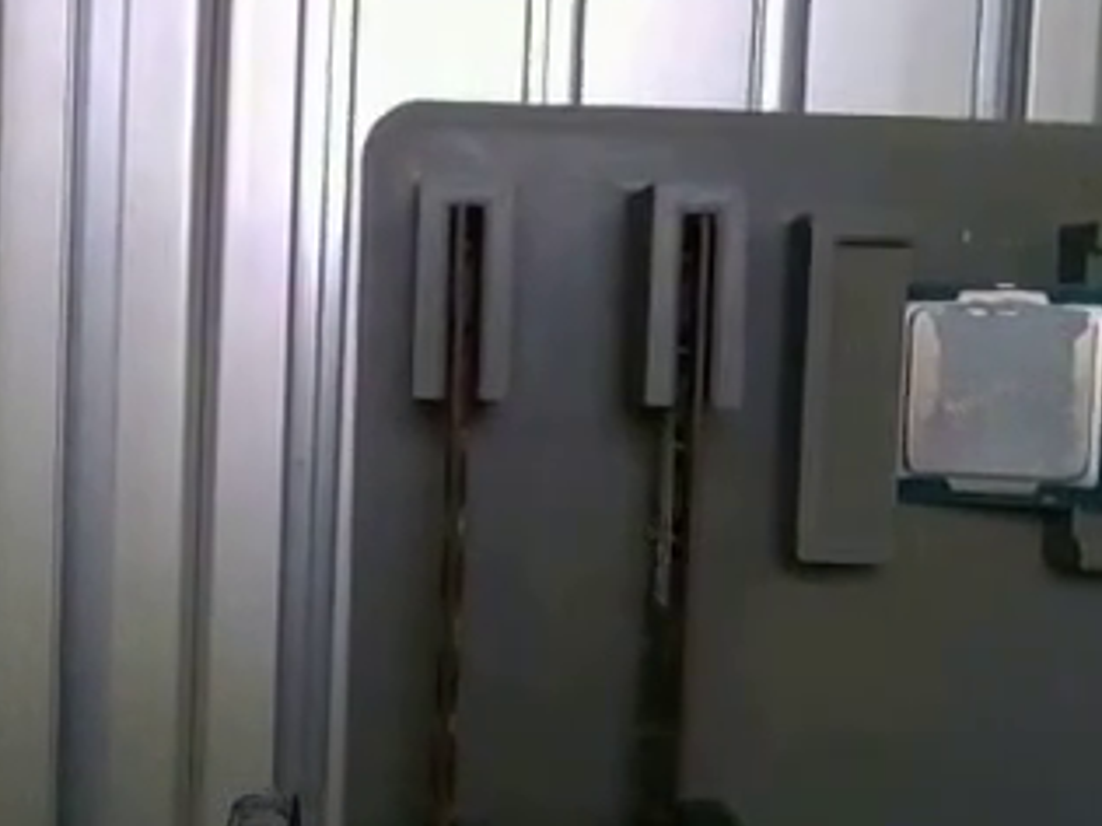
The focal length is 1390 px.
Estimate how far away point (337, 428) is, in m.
0.240
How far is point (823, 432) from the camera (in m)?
0.226
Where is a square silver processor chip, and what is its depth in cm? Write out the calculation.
Pixel: (1005, 369)
Endpoints: (1007, 498), (1014, 288)
Apparent size = √((1014 − 1007)² + (498 − 288)²) = 210 px
Real size ≈ 3.4 cm
Depth = focal length × real size / apparent size = 1390 × 3.4 / 210 = 22.5 cm
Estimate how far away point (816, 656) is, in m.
0.236
